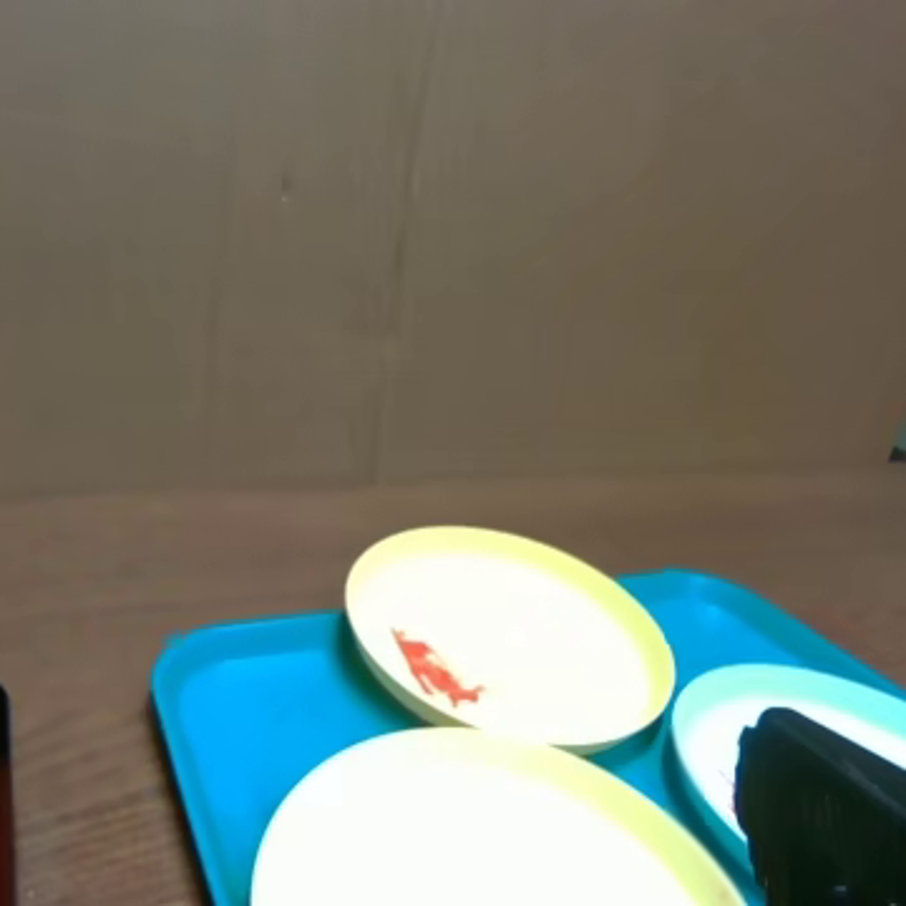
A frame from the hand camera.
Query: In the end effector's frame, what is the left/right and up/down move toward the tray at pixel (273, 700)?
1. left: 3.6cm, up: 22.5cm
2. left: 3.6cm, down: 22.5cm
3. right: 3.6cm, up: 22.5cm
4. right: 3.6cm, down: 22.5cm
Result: 2
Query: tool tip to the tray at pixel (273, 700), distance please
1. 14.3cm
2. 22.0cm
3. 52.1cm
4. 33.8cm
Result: 4
